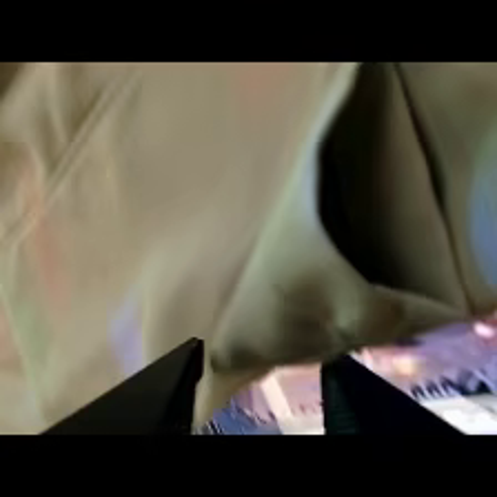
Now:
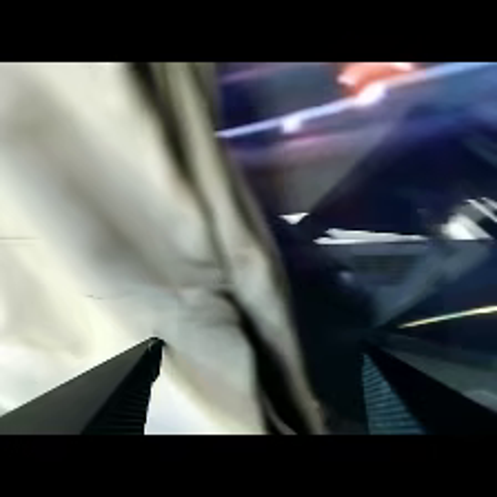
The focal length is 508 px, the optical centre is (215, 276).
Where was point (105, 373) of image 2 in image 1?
on the gripper
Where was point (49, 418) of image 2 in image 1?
on the gripper
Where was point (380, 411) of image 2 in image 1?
on the gripper
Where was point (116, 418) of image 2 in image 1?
on the gripper
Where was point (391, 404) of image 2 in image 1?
on the gripper
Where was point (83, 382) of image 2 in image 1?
on the gripper
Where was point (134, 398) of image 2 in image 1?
on the gripper
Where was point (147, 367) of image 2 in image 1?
on the gripper
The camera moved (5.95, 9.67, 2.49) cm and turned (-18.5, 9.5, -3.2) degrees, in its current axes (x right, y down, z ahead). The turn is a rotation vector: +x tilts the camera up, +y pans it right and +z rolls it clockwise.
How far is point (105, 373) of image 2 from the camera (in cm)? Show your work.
In image 1: it moves with the camera, so can't triangulate
Depth ≈ 13.4 cm
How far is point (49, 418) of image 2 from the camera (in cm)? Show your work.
In image 1: it moves with the camera, so can't triangulate
Depth ≈ 10.9 cm
